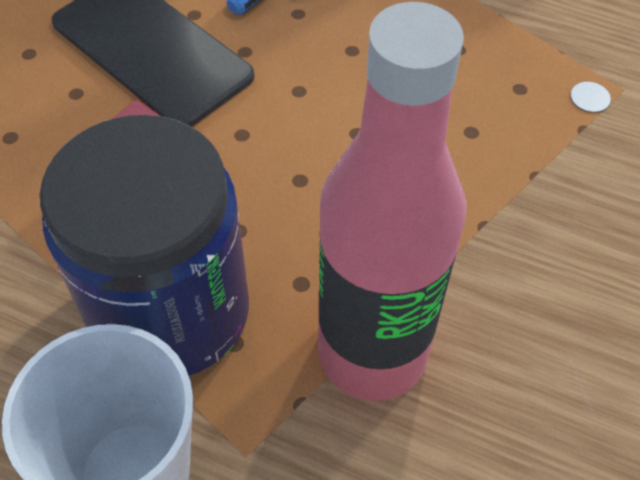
Prompt: Distance from camera to the coin at (590, 97) minus distance to the bottle at (392, 210): what is it (cm)?
Response: 24.6

Prompt: For pixel (591, 24) and the jar at (149, 234), which is farther from the camera?
Response: pixel (591, 24)

Prompt: Where along the depth axis is pixel (58, 394), counting from the camera (cm)?
Response: 39.2

Prompt: Let me know the depth of the phone at (156, 55). Answer in cm.
Response: 57.7

Prompt: Estimate the camera's range to pixel (76, 435). Answer in cm.
Response: 41.6

Prompt: What depth would a depth sensor at the camera report for pixel (72, 310) (cm)?
Response: 48.2

Prompt: Estimate the camera's range to pixel (29, 8). Answer in cm.
Response: 61.2

Prompt: Please compute the straight-line distance between the coin at (590, 97) and the phone at (156, 55). Answer in cm.
Response: 28.9

